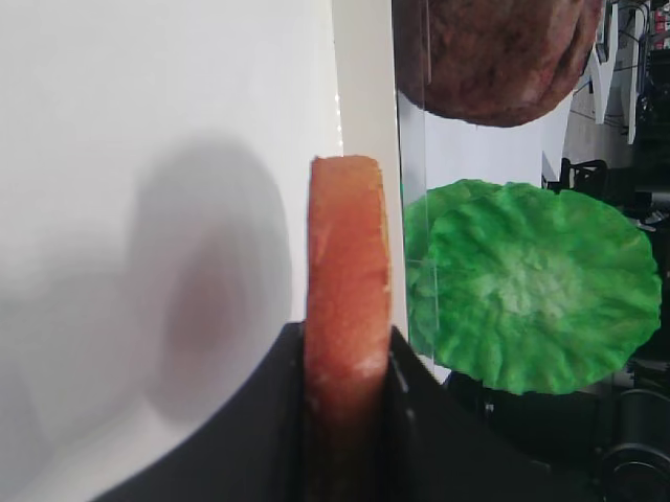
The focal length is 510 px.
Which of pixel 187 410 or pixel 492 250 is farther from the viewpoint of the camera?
pixel 492 250

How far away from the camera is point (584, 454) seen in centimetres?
39.1

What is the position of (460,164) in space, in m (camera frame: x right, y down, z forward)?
(0.090, -0.046, 0.375)

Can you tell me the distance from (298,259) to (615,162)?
3.459 meters

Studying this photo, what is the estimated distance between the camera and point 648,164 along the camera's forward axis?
3.055 meters

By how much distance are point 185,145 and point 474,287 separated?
175 millimetres

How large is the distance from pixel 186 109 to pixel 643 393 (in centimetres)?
43.8

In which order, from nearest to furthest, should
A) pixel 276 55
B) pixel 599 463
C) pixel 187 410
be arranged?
pixel 187 410 → pixel 276 55 → pixel 599 463

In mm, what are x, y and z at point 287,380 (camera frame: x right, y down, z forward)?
(-9, 27, 90)

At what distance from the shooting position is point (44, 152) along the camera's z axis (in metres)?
0.120

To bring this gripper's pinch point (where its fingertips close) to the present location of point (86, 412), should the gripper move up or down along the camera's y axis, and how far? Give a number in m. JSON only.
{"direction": "down", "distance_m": 0.020}

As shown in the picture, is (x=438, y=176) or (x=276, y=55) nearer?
(x=276, y=55)

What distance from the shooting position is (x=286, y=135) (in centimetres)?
19.4

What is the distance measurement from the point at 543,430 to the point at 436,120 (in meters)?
0.266

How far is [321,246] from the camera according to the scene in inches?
3.71

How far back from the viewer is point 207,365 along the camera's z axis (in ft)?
0.556

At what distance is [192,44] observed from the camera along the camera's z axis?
154 mm

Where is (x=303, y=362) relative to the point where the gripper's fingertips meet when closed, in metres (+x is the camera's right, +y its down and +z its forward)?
(-0.007, -0.003, -0.024)

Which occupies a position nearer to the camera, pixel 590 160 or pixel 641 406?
pixel 641 406

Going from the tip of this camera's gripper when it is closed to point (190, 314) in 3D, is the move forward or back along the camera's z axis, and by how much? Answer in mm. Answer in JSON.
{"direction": "forward", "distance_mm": 40}

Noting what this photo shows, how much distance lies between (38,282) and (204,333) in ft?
0.187

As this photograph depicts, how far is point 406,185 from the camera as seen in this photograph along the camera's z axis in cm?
23.5

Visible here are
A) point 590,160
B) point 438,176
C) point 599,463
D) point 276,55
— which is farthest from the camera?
point 590,160

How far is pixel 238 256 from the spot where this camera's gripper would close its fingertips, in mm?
68

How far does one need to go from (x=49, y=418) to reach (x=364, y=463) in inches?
3.29

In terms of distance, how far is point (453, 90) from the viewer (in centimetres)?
22.8

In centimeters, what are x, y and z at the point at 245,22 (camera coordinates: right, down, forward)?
(-3.0, -6.8, 17.2)
